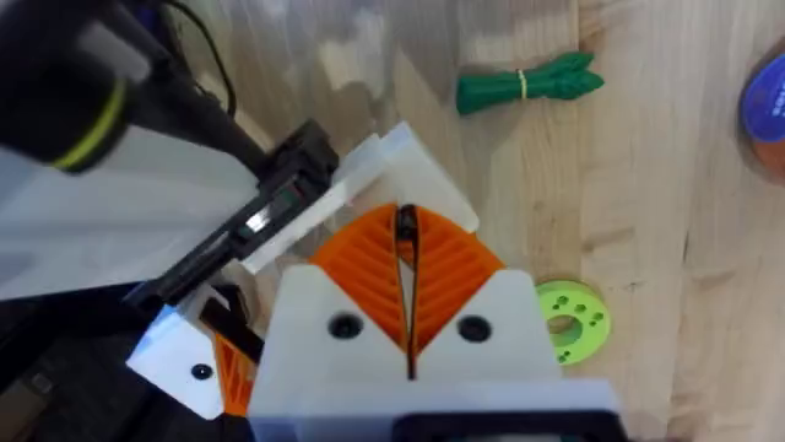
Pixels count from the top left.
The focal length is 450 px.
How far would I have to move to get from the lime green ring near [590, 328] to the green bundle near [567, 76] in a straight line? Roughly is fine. 23 cm.
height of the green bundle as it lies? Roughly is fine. 3 cm.
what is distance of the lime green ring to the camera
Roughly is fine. 40 cm.
